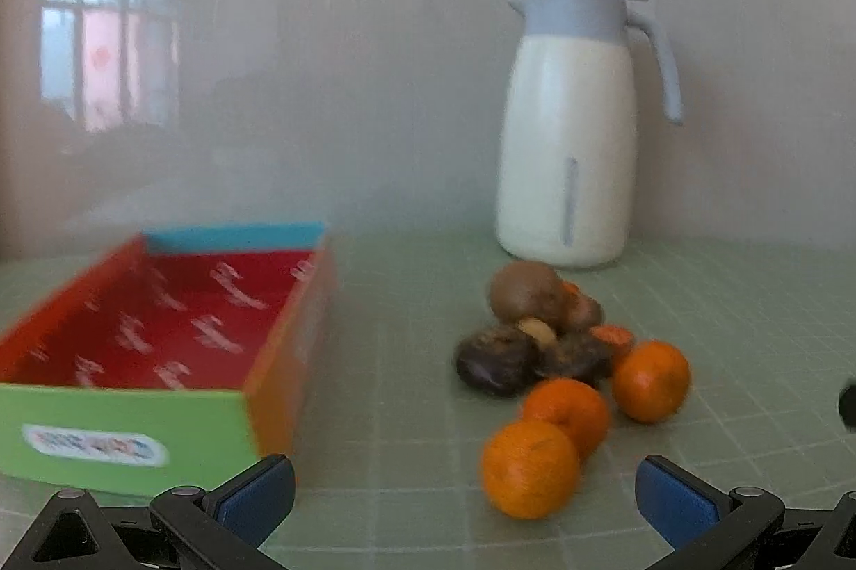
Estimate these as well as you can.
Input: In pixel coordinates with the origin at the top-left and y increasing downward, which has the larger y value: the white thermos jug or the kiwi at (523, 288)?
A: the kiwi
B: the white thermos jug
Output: A
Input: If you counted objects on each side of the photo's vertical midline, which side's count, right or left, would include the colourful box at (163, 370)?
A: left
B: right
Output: A
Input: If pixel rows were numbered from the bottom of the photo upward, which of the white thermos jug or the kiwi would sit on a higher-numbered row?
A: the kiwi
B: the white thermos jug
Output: B
